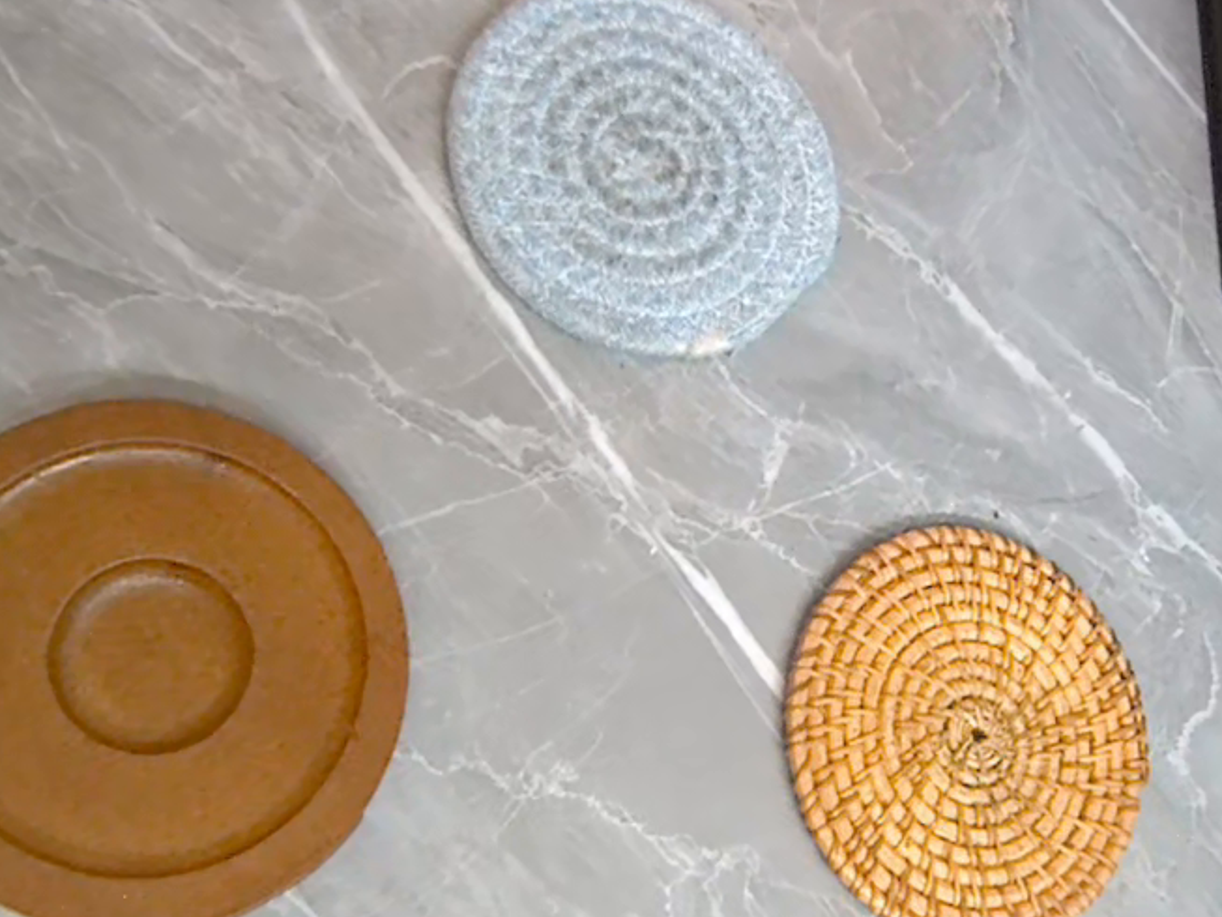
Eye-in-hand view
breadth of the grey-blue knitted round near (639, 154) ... 10.3 cm.
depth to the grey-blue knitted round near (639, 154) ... 34.0 cm.
